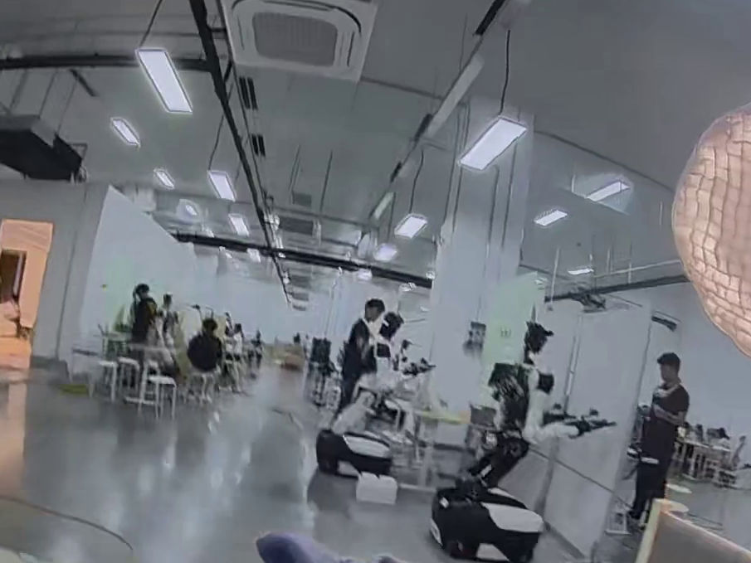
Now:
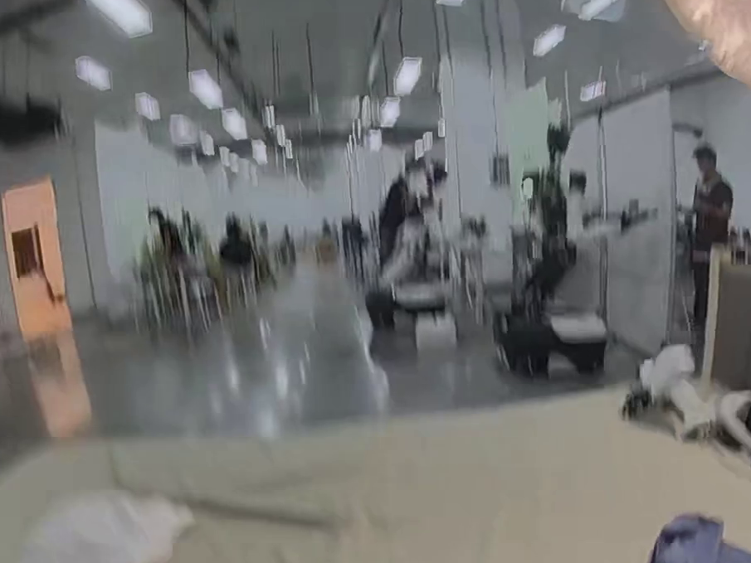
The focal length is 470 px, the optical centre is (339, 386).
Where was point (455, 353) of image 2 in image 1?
[391, 511]
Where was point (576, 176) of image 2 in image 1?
[544, 377]
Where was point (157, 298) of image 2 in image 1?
[117, 368]
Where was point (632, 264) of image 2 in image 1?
[581, 463]
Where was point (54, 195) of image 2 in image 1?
[51, 237]
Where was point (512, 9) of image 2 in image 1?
[524, 187]
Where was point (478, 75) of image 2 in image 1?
[477, 240]
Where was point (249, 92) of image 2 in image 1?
[261, 195]
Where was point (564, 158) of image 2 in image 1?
[537, 358]
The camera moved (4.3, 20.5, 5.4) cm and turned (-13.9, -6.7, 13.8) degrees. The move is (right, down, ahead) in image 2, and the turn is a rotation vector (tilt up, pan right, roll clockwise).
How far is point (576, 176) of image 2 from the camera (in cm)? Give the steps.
In image 1: (544, 377)
Lens distortion: too large to triangulate
Depth ≈ 230.7 cm
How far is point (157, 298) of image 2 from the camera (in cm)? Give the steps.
In image 1: (117, 368)
Lens distortion: too large to triangulate
Depth ≈ 612.1 cm
